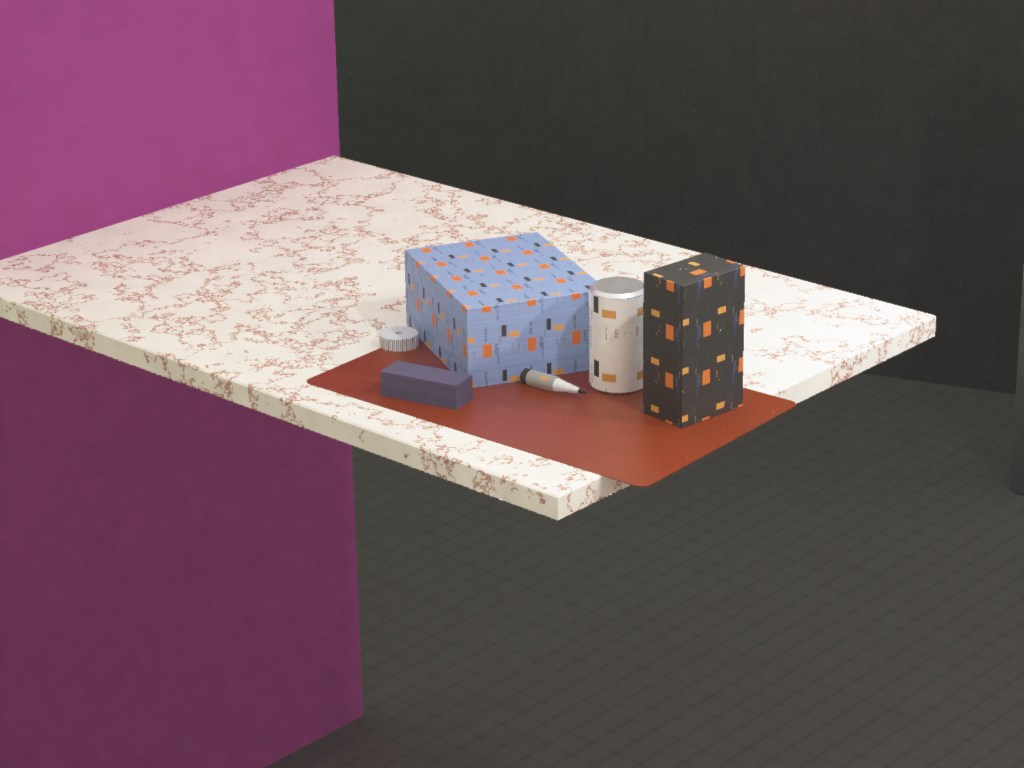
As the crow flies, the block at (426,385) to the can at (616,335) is 0.2 m.
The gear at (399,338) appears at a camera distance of 3.1 m.
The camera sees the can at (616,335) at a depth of 2.9 m.
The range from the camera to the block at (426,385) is 2.9 m.
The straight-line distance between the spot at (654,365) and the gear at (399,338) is 0.4 m.
